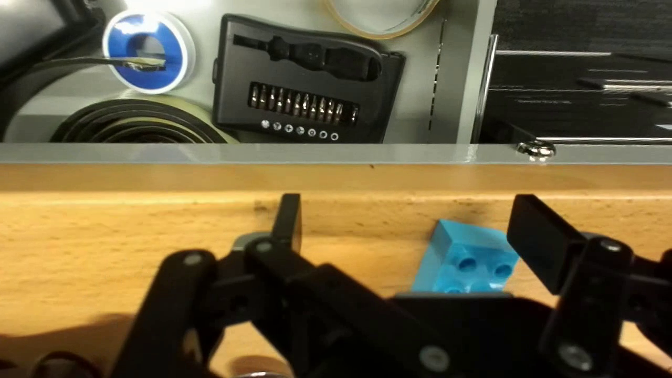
The point at 70,348 is how far from the camera?
(A) 832 mm
(B) 519 mm
(C) 324 mm
(D) 202 mm
Answer: (D)
From where this photo was taken, how far away is the point at 217,115?
(A) 181 mm
(B) 304 mm
Answer: (B)
Which is nearer to the camera, would you say: the point at 187,216 or the point at 445,111?
(A) the point at 445,111
(B) the point at 187,216
Answer: (B)
From this vantage point, how far off is the point at 100,290?
(A) 338 mm
(B) 189 mm
(C) 607 mm
Answer: (B)
What is the depth value of the point at 294,353?
(A) 71 mm
(B) 100 mm
Answer: (B)
How far is the point at 187,216 from the point at 294,353?
(A) 26 mm
(B) 195 mm
(C) 50 mm
(D) 99 mm
Answer: (D)
